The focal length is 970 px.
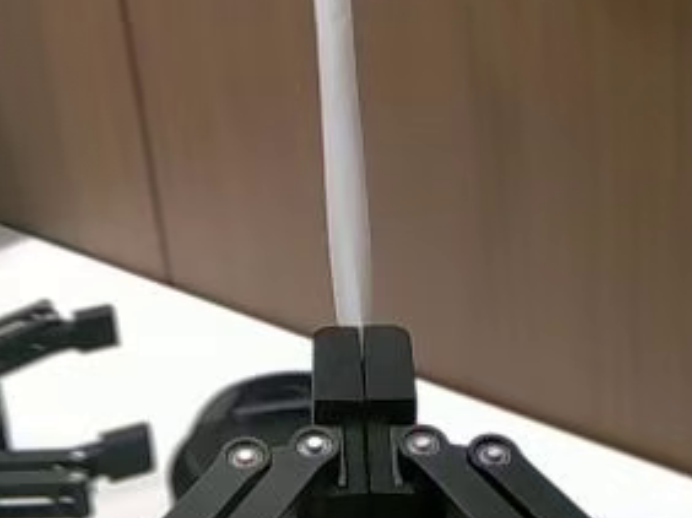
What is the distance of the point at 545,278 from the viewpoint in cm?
49.2

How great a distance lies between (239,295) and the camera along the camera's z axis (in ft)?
2.149

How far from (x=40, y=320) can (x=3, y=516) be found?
10.9 cm

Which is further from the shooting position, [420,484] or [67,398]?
[67,398]

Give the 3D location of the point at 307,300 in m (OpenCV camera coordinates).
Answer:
(-0.024, 0.025, 0.613)

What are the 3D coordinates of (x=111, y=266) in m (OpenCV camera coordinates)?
(-0.179, 0.005, 0.735)

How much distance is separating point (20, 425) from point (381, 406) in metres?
0.418

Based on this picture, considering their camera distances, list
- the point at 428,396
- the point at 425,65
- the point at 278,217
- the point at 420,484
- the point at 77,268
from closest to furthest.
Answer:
the point at 420,484 → the point at 425,65 → the point at 428,396 → the point at 278,217 → the point at 77,268

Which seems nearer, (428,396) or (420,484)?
(420,484)

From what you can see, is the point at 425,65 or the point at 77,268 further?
the point at 77,268

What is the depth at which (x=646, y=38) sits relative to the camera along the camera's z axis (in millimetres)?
403

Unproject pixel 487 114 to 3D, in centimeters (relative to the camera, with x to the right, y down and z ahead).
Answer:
(6.8, -7.1, 46.9)

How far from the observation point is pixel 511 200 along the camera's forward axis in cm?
48.4

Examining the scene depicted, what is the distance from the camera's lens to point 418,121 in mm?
497

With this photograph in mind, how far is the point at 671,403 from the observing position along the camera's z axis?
479 mm

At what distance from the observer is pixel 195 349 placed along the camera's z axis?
0.596 m

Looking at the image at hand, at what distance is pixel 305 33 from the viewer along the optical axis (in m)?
0.516

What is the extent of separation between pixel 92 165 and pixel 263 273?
0.173 m

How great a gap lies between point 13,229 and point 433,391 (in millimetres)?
450

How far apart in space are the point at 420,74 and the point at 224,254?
8.77 inches

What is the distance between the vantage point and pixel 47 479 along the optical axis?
1.102 ft

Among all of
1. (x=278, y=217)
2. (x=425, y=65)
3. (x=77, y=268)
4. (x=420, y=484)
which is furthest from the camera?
(x=77, y=268)

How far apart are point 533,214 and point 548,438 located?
0.356 ft
